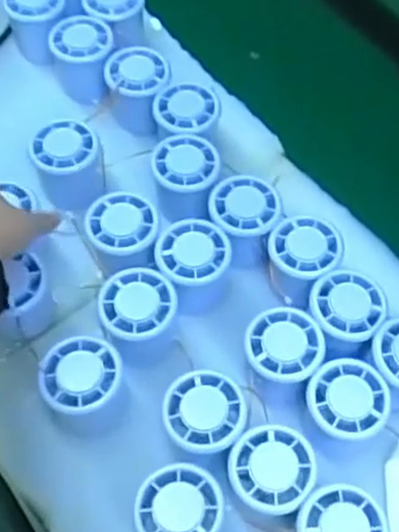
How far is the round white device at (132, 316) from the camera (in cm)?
52.6
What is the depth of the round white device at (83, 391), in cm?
50.0
